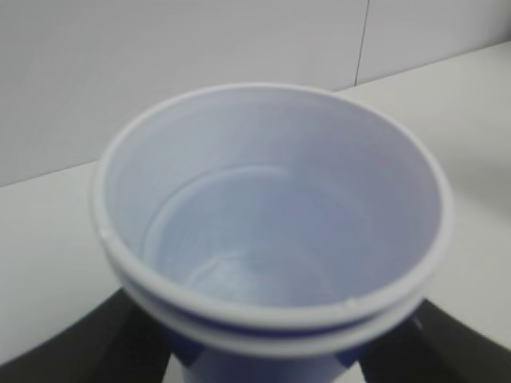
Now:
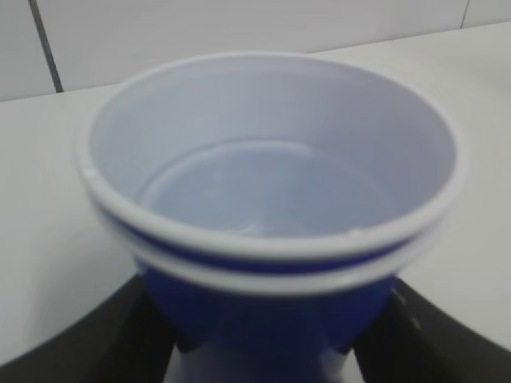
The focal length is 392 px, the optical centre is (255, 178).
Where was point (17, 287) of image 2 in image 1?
out of view
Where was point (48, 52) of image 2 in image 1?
out of view
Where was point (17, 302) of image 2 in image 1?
out of view
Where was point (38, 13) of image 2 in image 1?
out of view
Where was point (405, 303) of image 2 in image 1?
on the gripper
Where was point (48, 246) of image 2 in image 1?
out of view
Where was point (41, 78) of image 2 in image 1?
out of view
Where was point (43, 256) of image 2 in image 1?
out of view
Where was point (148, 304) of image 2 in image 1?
on the gripper
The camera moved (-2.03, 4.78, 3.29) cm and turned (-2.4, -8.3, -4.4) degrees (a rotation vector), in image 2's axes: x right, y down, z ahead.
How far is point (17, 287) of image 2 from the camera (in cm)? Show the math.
Match in image 1: out of view, so can't triangulate
Estimated depth ≈ 14.9 cm
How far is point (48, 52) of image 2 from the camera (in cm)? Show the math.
Match in image 1: out of view, so can't triangulate
Estimated depth ≈ 27.1 cm
